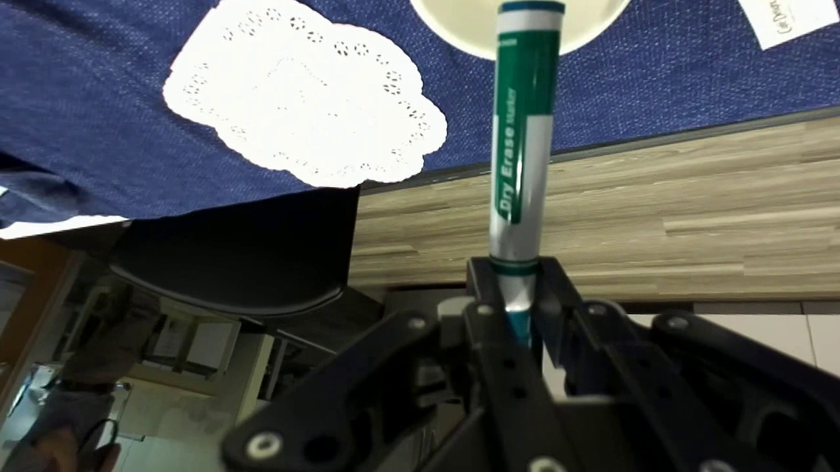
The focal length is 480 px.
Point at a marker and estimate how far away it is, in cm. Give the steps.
Position in the image: (522, 144)
Endpoints: (491, 168), (546, 173)
Apparent span = sqrt((546 - 491)^2 + (173 - 168)^2) = 55 px
True span: about 1.6 cm
Depth = focal length * true span / apparent span = 480 * 1.6 / 55 = 14.0 cm
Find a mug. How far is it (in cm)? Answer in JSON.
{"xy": [453, 27], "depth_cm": 23.8}
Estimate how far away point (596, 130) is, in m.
0.392
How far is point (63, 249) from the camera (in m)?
3.234
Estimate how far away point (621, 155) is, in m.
1.561
